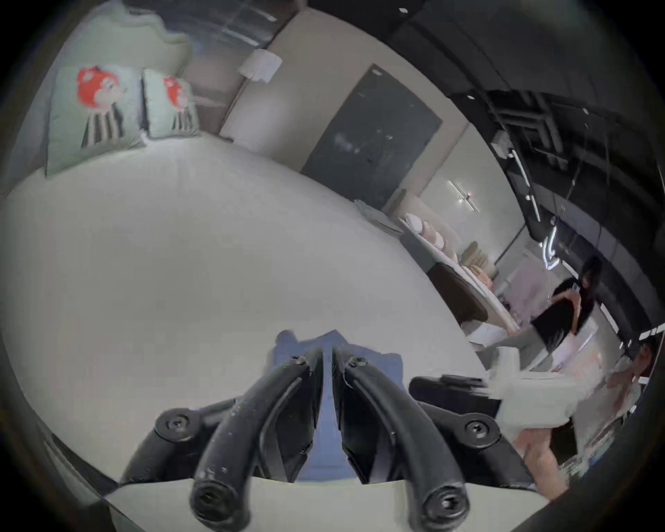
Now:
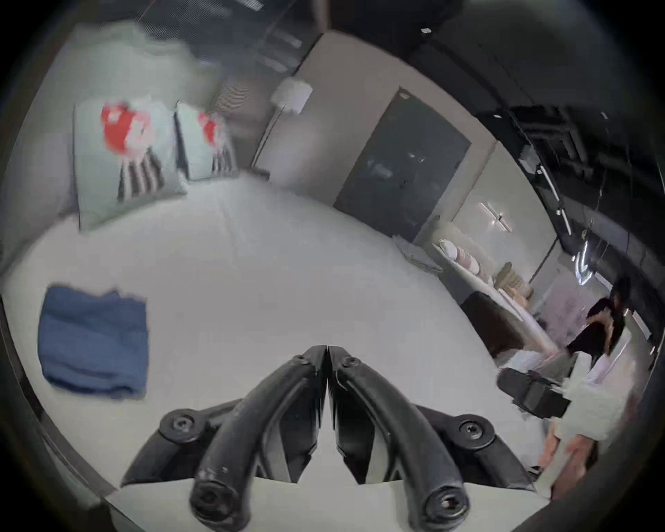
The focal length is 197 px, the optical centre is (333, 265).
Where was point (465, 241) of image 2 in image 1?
[431, 216]
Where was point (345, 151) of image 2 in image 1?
[312, 123]
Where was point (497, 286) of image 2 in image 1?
[462, 264]
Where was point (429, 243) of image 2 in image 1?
[395, 216]
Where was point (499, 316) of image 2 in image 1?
[464, 286]
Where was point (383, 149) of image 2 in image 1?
[352, 122]
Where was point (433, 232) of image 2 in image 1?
[399, 205]
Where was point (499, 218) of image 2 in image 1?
[467, 198]
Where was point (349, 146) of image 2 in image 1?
[318, 117]
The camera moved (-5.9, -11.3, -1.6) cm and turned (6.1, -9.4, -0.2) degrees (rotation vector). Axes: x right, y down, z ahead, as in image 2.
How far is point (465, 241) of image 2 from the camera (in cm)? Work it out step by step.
In image 1: (431, 216)
Lens distortion: too large to triangulate
Estimated depth: about 285.0 cm
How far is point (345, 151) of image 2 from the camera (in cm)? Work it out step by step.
In image 1: (312, 123)
Lens distortion: too large to triangulate
Estimated depth: about 245.3 cm
